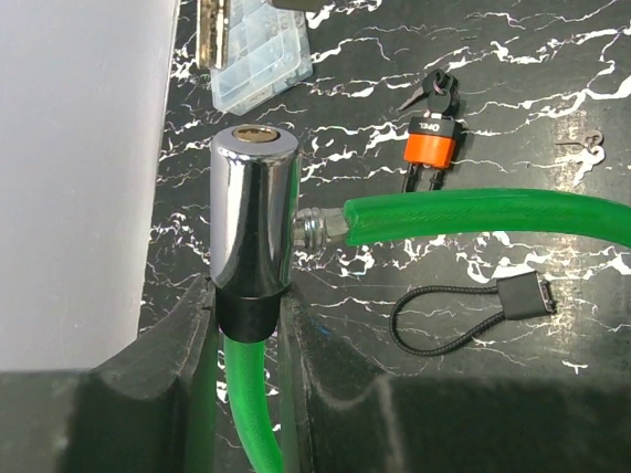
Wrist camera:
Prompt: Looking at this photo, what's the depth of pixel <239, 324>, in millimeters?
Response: 125 mm

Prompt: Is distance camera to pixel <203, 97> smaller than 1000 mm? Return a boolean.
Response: True

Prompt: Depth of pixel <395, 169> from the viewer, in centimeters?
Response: 49.1 cm

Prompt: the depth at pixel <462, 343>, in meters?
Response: 0.433 m

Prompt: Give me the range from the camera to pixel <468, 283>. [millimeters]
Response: 437 mm

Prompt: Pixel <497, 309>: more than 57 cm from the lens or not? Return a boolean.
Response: False

